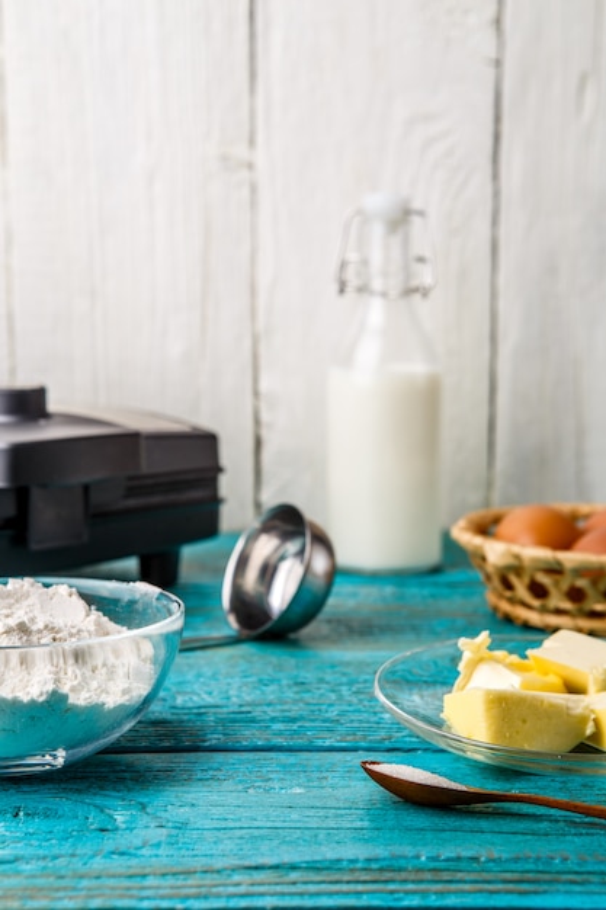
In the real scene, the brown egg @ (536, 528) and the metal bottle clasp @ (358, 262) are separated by 10 in, point to point.
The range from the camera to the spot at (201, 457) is 42 in.
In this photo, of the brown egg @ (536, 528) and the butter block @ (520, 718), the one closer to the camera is the butter block.
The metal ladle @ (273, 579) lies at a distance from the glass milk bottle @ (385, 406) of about 7 in.
